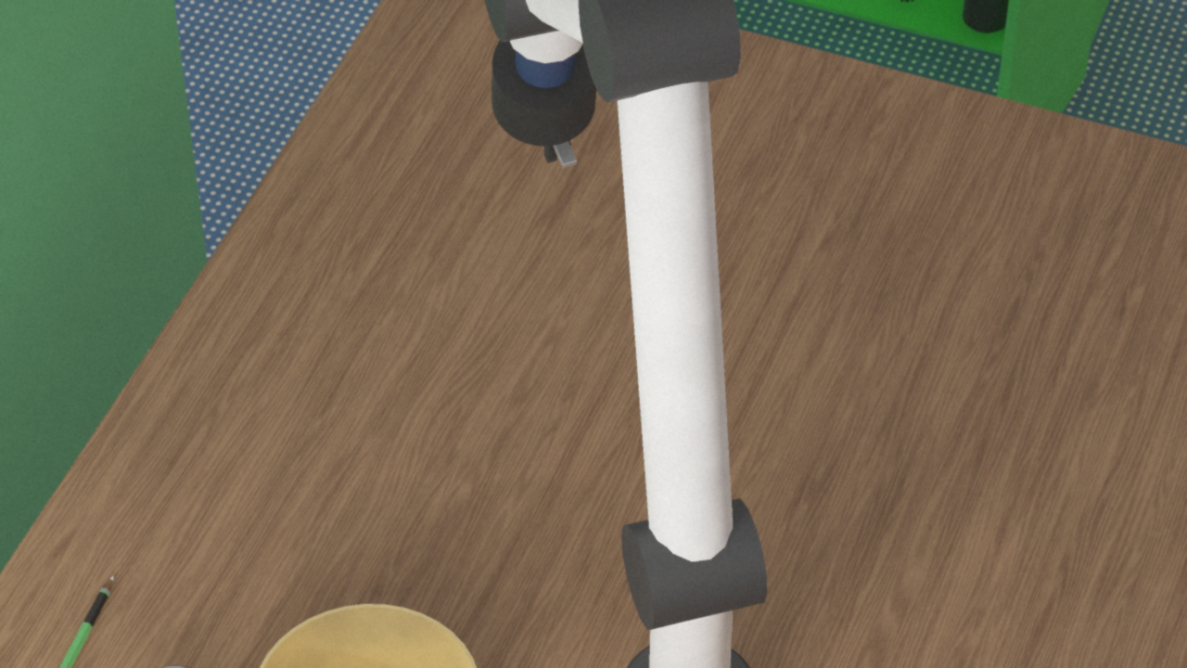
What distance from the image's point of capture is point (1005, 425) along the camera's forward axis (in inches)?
105.51

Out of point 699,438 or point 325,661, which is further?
point 325,661

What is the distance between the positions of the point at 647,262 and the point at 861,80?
2.790ft

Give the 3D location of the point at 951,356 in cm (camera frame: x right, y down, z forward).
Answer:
(30.6, 1.9, 273.3)

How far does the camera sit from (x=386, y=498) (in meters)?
2.62

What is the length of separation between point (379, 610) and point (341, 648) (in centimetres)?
5.3

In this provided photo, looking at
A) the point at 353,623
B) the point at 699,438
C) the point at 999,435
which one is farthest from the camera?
the point at 999,435

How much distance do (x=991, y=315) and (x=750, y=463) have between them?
0.892 ft

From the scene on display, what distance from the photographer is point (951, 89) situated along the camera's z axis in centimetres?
296.0

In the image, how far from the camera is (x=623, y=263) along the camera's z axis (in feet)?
9.21

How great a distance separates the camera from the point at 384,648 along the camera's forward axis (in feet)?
8.08

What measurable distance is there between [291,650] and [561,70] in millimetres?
485

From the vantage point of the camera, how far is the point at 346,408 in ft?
8.83

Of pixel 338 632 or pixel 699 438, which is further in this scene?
pixel 338 632

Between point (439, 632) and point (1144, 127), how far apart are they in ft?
6.05

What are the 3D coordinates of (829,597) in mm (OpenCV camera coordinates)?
(189, 210, 2556)

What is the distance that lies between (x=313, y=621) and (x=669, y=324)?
41.6 cm

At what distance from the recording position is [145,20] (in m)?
3.25

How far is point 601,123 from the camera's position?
2929 millimetres

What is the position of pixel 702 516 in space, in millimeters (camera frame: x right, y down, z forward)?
(78, 130, 2282)

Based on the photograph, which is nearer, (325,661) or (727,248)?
(325,661)

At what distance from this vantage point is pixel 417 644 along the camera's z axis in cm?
244.9

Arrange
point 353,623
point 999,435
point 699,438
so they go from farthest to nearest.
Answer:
point 999,435 → point 353,623 → point 699,438
